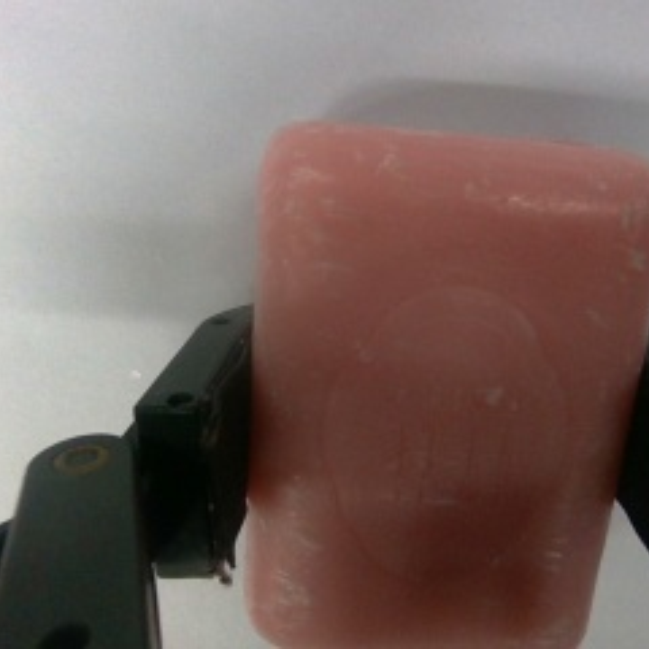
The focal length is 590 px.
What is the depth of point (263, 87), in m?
0.09
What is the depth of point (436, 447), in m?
0.07
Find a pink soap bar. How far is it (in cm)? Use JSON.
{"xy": [461, 250], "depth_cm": 7.0}
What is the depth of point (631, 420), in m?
0.08
